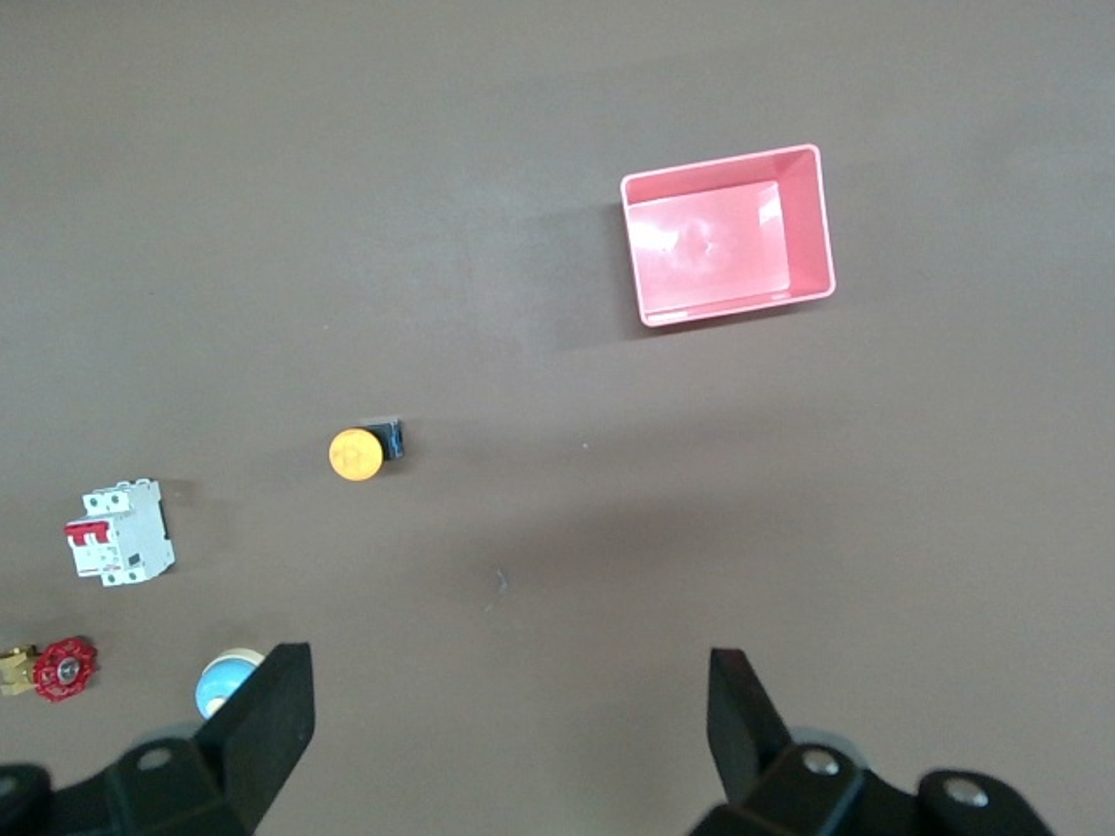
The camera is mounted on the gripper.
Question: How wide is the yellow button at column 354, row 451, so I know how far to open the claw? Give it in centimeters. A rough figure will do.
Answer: 4

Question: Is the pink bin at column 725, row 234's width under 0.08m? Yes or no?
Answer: no

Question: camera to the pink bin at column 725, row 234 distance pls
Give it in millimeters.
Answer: 551

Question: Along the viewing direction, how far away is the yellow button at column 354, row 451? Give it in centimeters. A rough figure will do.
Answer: 49

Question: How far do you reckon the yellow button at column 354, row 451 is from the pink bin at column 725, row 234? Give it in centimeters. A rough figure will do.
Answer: 34

